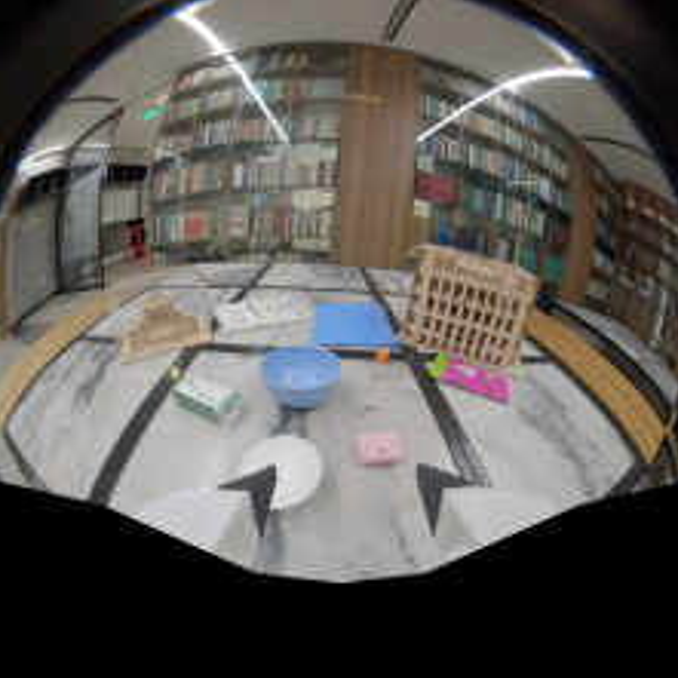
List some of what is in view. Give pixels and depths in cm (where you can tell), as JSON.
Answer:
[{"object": "magenta box", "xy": [470, 378], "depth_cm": 58.5}, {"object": "small pink block", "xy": [378, 449], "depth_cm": 37.0}, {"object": "marble table", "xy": [90, 403]}, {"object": "wooden crate", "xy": [470, 308], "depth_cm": 65.1}, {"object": "blue board", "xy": [354, 323], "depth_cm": 82.6}, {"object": "milk carton", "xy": [207, 400], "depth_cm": 40.7}]

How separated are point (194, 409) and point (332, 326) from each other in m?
0.477

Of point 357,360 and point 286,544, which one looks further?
point 357,360

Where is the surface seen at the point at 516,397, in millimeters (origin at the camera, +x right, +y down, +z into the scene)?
(429, 140, 532)

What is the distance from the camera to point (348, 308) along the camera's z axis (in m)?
0.947

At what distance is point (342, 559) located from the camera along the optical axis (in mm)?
226

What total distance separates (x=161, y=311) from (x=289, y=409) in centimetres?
45.4

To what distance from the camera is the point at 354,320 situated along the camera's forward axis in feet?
2.786

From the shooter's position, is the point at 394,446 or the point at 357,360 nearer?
the point at 394,446

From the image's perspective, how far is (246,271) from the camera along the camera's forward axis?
1.422 m

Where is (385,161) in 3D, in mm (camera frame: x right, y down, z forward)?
(403, -1579, 1967)

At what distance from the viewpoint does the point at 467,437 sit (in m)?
0.422

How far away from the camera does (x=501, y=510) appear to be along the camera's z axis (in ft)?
0.212

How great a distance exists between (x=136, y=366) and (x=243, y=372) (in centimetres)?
29.6

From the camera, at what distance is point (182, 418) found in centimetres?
40.5

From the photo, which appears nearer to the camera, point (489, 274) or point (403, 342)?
point (489, 274)

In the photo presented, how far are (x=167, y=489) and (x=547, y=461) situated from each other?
0.638 meters

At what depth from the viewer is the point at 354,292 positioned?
3.854ft
